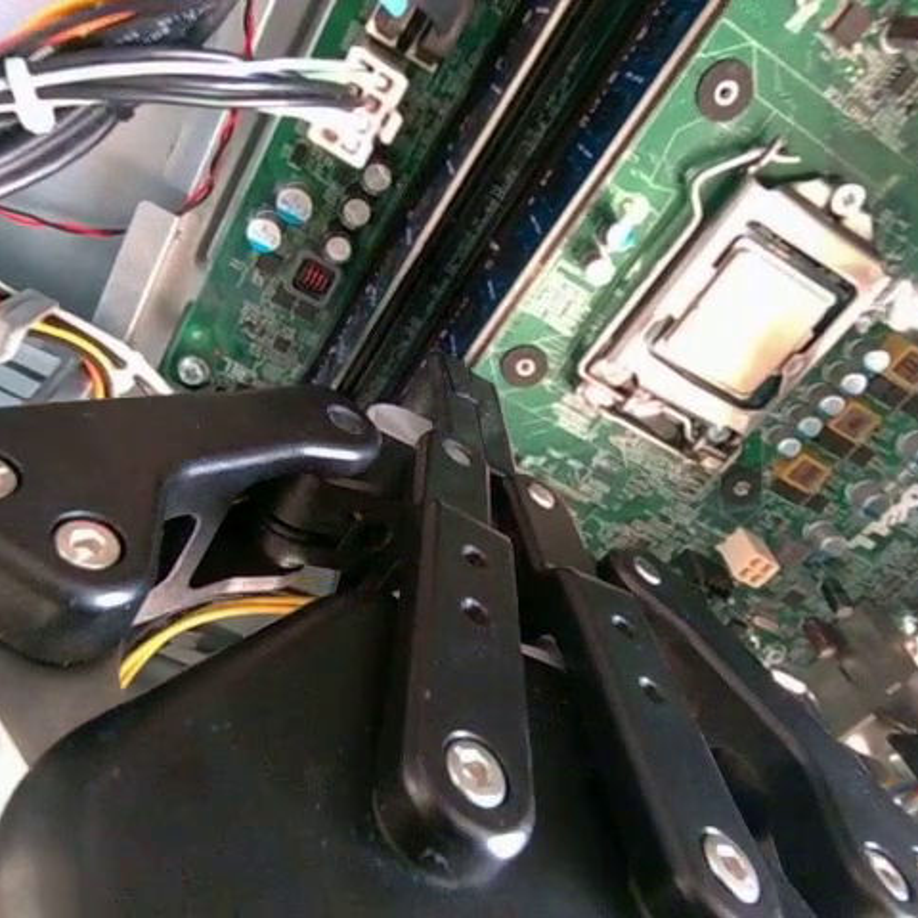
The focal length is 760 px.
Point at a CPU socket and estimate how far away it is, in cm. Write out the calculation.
Position in the image: (764, 285)
Opposite edges: (659, 440), (825, 182)
Size in the image = √((825 - 659)² + (440 - 182)²) = 307 px
Real size ≈ 7.2 cm
Depth = focal length × real size / size in the image = 760 × 7.2 / 307 = 17.8 cm
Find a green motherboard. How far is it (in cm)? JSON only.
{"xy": [827, 343], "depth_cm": 18.7}
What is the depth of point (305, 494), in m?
0.111
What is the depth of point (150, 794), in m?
0.058
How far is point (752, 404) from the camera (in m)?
0.196
